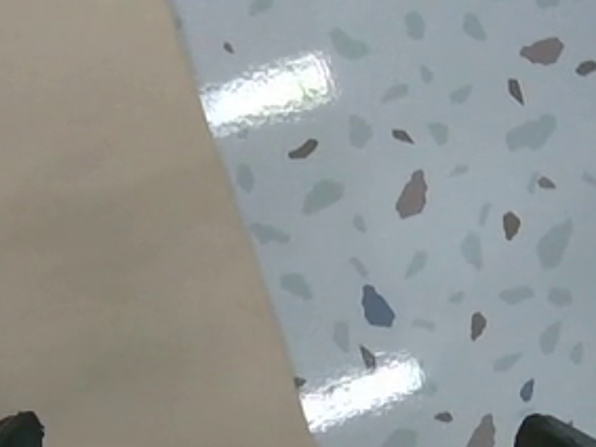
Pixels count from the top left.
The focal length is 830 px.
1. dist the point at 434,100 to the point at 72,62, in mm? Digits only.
158
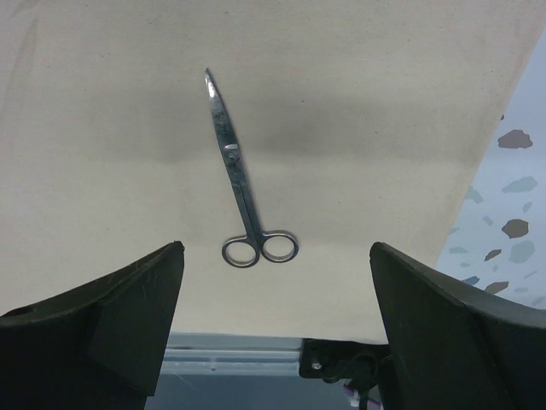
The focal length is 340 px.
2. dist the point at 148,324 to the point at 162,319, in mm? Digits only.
13
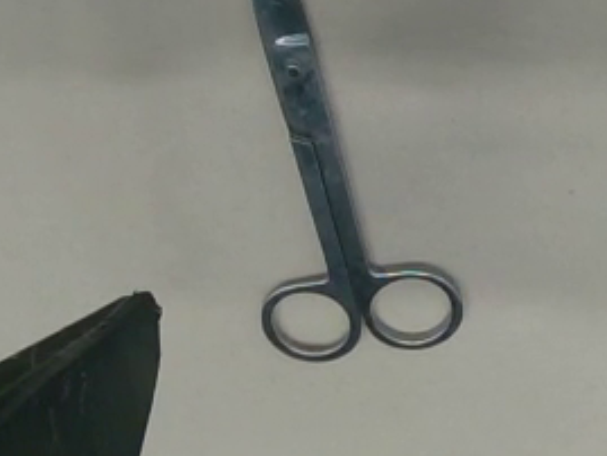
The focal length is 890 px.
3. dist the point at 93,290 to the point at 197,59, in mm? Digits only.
76
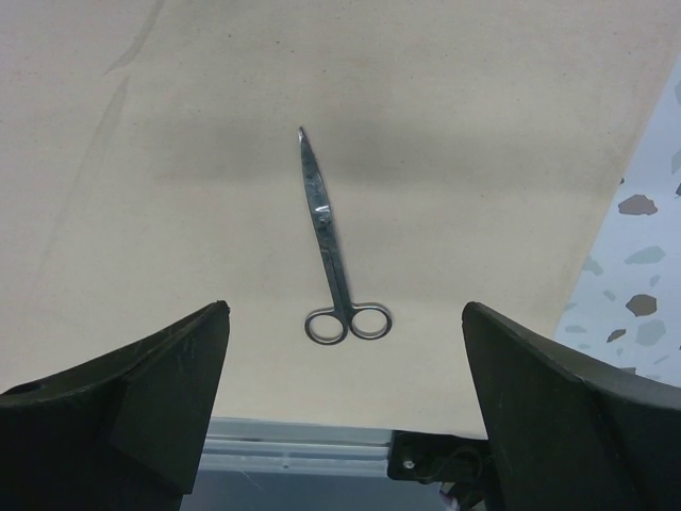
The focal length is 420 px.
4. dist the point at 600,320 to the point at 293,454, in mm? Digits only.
250
